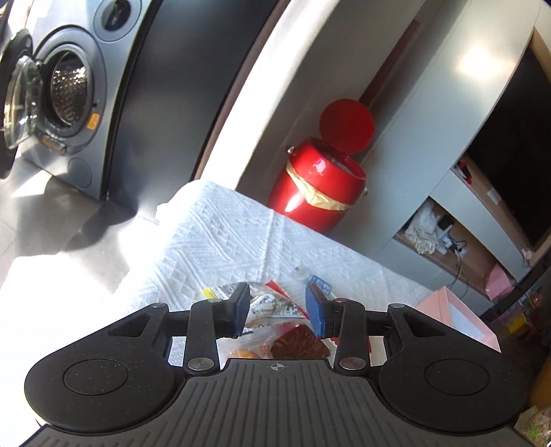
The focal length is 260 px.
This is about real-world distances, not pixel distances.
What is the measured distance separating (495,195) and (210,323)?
205.0cm

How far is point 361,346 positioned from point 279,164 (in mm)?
981

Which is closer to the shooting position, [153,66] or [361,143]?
[153,66]

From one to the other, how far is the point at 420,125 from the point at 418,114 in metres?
0.055

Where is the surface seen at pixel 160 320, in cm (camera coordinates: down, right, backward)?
(3.2, -4.0, -7.8)

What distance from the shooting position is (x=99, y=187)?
31.43 inches

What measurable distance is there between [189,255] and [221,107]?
51.1 cm

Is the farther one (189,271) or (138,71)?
(138,71)

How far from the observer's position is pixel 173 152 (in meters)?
0.710

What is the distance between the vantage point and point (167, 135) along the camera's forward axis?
68.1 cm

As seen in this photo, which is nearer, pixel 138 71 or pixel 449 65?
pixel 138 71

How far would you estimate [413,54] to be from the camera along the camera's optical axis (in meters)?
0.977

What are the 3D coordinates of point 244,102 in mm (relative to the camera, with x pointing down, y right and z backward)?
(-278, -71, -530)

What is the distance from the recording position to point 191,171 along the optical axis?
0.739 meters

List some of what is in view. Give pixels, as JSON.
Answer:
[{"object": "washing machine", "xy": [65, 96]}, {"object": "dark brown packet", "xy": [296, 344]}]

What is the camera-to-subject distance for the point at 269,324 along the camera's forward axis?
195 millimetres

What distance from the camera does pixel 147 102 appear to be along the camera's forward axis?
24.88 inches

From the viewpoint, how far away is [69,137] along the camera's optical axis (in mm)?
680
